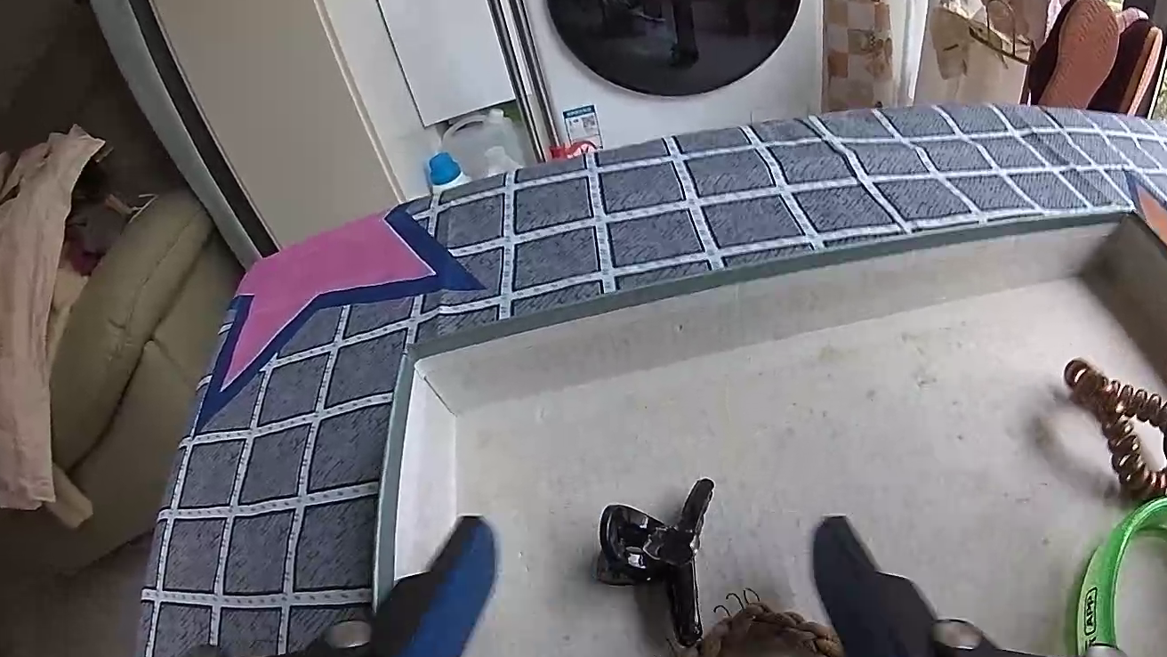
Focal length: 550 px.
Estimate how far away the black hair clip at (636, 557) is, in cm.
13.0
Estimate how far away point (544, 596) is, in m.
0.139
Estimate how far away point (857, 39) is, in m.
1.001
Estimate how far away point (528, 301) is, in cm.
21.6
